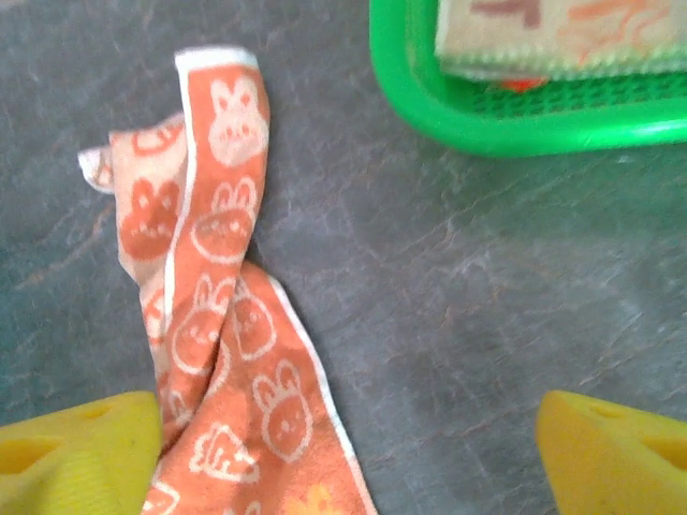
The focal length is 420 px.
Prompt: Starting from the centre of the picture, which direction leads away from the green basket at (x=636, y=109), left or right?
[1] left
[2] right
Response: [1] left

Prompt: If you counted objects on each side of the photo's vertical midline, which side's count, left or right, would include the green basket at (x=636, y=109)?
[1] left
[2] right
Response: [2] right

